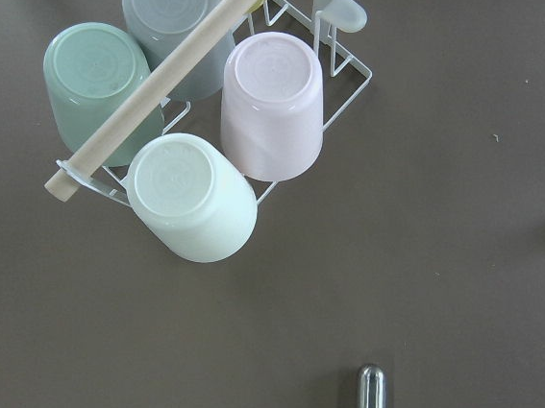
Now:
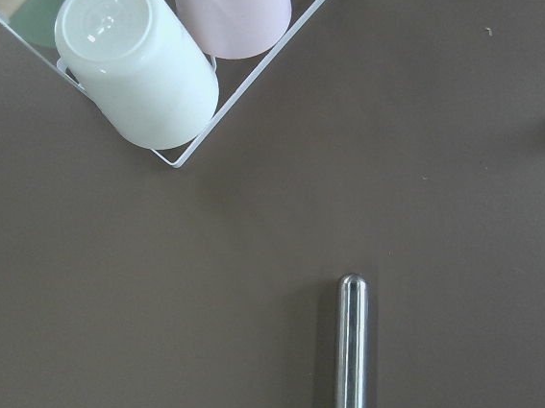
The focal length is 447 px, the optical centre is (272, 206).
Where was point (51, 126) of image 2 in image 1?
[92, 218]
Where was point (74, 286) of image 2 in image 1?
[111, 370]
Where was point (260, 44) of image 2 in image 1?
[294, 172]
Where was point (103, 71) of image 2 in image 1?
[170, 223]
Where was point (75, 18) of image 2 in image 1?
[146, 176]
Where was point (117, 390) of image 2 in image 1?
out of view
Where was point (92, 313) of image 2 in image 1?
[128, 396]
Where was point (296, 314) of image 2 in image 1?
[318, 400]
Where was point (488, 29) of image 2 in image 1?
[496, 135]
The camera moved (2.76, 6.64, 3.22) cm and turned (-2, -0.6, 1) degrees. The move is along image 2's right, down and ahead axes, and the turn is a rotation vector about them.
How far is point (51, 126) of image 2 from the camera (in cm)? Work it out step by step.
In image 1: (92, 218)
Lens distortion: small
Corrected for the turn = (92, 218) rotated by (2, 0.6, -1) degrees = (98, 205)
Shift in y = 205 - 126 = 79 px
Pixels from centre = 205 - 206 = -1 px
Depth = (focal length * move down - pixels from centre * move ahead) / shift = (447 * 6.64 - (-1) * 3.22) / 79 = (2968.08 - (-3.22)) / 79 = 2971.3 / 79 = 37.6 cm
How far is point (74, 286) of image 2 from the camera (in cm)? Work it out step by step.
In image 1: (111, 370)
Lens distortion: small
Corrected for the turn = (111, 370) rotated by (2, 0.6, -1) degrees = (121, 355)
Shift in y = 355 - 286 = 69 px
Pixels from centre = 355 - 206 = 149 px
Depth = (focal length * move down - pixels from centre * move ahead) / shift = (447 * 6.64 - 149 * 3.22) / 69 = (2968.08 - 479.78) / 69 = 2488.3 / 69 = 36.1 cm
